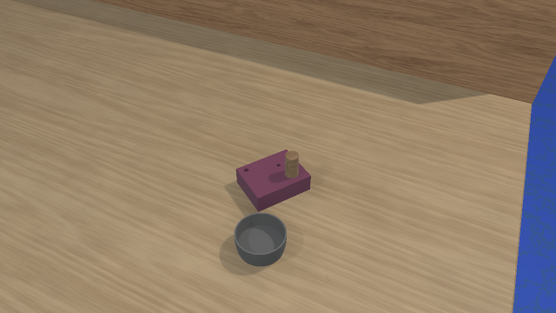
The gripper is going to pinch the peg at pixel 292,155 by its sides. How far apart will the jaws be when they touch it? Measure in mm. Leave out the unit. 17
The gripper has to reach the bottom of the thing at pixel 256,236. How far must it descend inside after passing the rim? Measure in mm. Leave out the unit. 19
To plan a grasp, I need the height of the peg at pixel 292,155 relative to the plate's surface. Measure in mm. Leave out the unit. 32
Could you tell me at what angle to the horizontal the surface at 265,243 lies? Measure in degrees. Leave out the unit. 0
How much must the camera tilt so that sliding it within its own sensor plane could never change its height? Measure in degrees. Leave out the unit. 48
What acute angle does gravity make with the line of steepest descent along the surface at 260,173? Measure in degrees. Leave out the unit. 90
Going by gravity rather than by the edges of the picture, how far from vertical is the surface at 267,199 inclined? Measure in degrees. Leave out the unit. 1
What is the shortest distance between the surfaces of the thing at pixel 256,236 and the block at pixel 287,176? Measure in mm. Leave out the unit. 23
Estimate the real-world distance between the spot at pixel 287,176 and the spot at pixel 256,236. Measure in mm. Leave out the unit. 89
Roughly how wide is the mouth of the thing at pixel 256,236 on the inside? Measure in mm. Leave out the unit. 56
